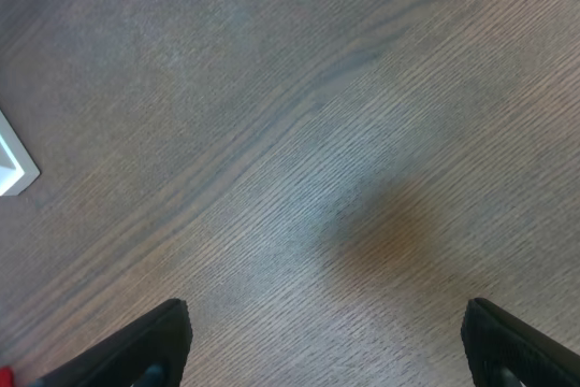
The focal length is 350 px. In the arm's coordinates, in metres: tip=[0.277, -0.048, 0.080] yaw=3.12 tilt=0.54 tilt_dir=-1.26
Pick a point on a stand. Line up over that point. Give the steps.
Stand: at (5, 161)
Spot straight below the gripper: (362, 253)
Gap right in the picture ≈ -0.225 m
Gap up in the picture ≈ 0.049 m
Picture right, in the arm's axes = (cos(yaw), sin(yaw)) = (cos(3.12), sin(3.12)) = (-1.000, 0.022)
Picture up, in the arm's axes = (-sin(yaw), cos(yaw)) = (-0.022, -1.000)
Move = gap right · picture right + gap up · picture up = -0.225 · (-1.000, 0.022) + 0.049 · (-0.022, -1.000) = (0.224, -0.054) m
New position = tip + move = (0.277, -0.048) + (0.224, -0.054) = (0.501, -0.102) m
Distance to move = √(0.224² + (-0.054)²) = 0.230 m
Lined up to begin with (within 0.02 m)? 0.230 ≥ 0.02, so no
